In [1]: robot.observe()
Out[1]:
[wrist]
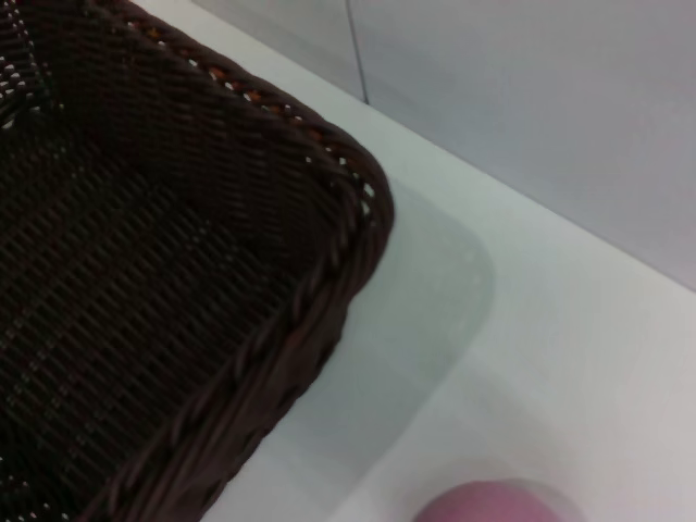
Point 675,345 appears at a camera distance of 38.0 cm.
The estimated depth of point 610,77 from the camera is 31.2 cm.
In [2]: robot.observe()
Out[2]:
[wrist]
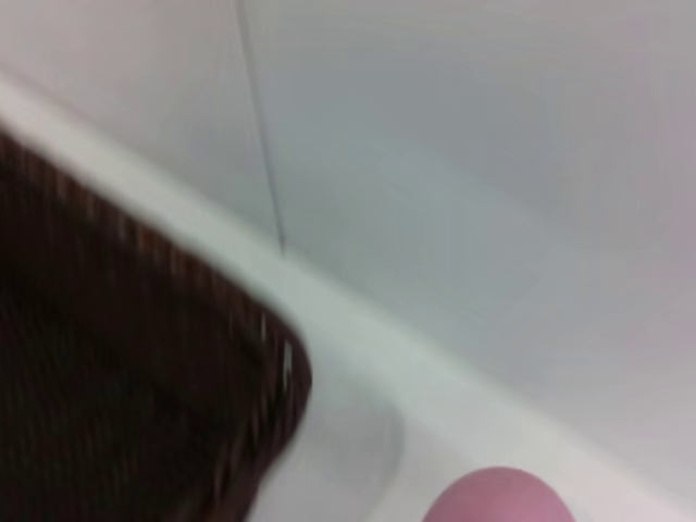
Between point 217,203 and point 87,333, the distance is 14.0 cm.
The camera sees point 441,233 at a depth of 37.6 cm.
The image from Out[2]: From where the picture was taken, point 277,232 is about 50.1 cm away.
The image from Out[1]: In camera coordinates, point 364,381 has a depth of 39.7 cm.
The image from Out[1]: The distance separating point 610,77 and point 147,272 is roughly 29.5 cm.
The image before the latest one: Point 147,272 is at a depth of 42.9 cm.
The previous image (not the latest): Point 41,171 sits 48.6 cm from the camera.
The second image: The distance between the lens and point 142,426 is 43.2 cm.
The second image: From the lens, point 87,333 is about 47.2 cm away.
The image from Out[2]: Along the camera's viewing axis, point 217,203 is 53.1 cm out.
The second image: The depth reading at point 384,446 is 43.4 cm.
